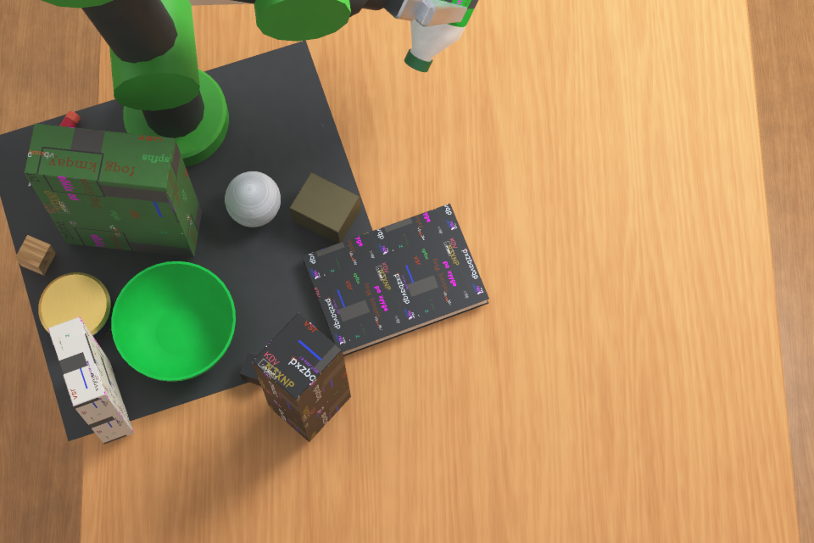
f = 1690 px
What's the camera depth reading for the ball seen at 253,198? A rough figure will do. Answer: Its depth is about 2.0 metres.
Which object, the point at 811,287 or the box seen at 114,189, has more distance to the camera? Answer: The point at 811,287 is further away.
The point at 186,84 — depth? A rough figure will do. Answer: Maybe 1.9 metres.
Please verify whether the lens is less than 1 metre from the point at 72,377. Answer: Nope
